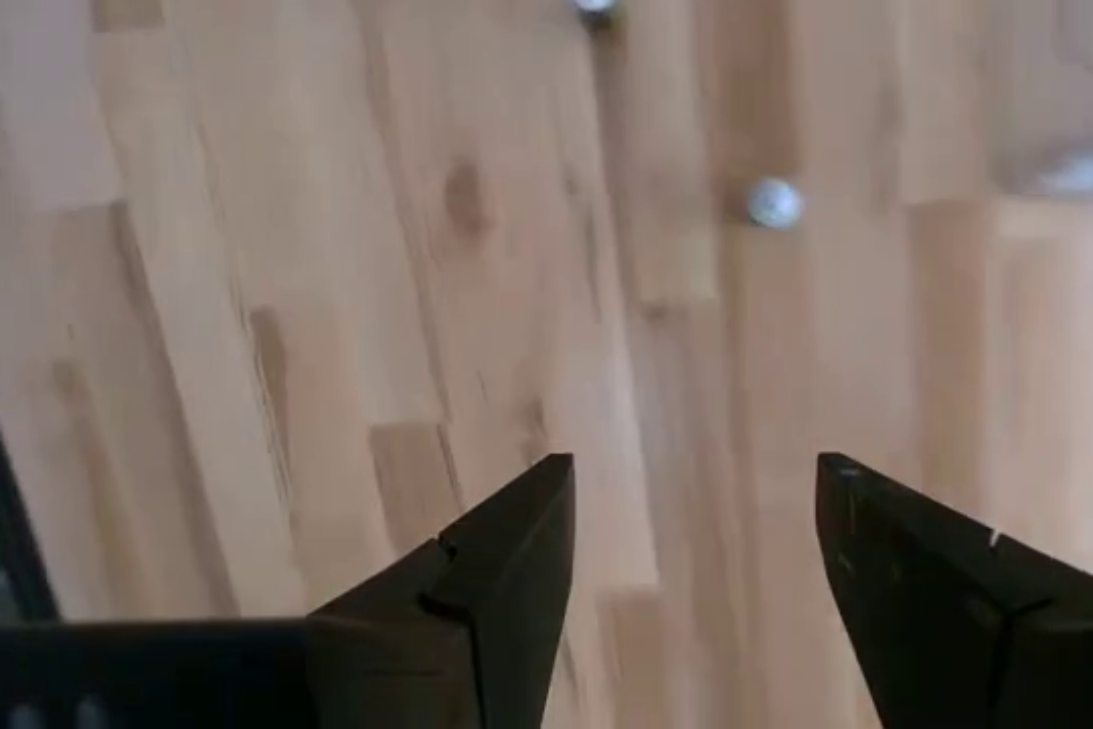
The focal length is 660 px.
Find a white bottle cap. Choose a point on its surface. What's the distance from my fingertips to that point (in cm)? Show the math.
Where the fingertips would meet: at (698, 478), depth ≈ 10.9 cm
White bottle cap: at (774, 199), depth ≈ 25.1 cm
Forward = object depth - fingertip depth = 25.1 - 10.9 = 14.2 cm
Right of the fingertips ≈ 4.3 cm
Down from the fingertips ≈ -8.3 cm
Total distance = √(forward² + right² + down²) = √(14.2² + 4.3² + (-8.3)²) = 17.0 cm
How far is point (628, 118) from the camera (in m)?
0.285
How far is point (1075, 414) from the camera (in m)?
0.307
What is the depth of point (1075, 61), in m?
0.277
